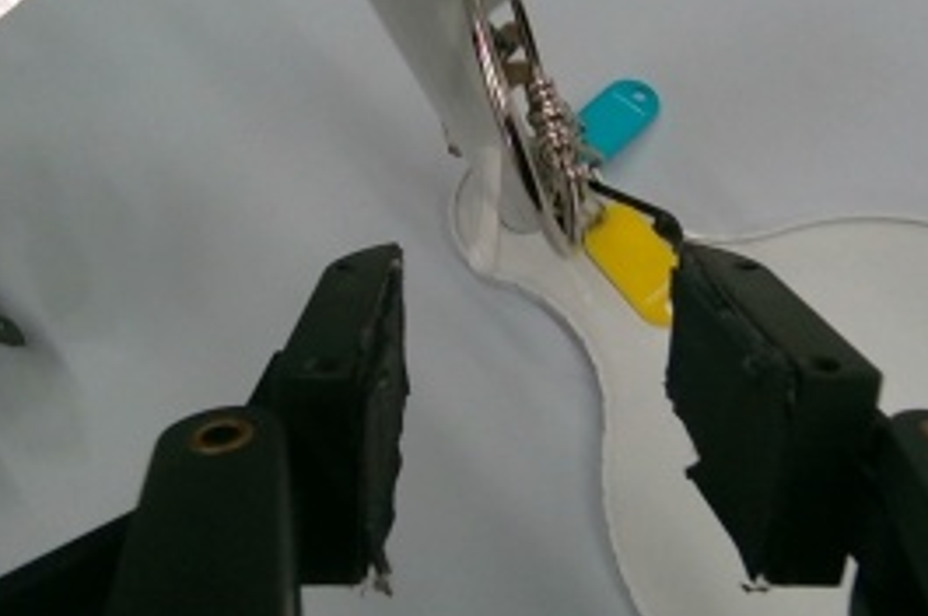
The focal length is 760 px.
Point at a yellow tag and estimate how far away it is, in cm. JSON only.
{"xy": [628, 250], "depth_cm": 27.0}
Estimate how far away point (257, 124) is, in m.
0.334
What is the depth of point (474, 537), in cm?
26.6
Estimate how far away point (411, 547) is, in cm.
27.0
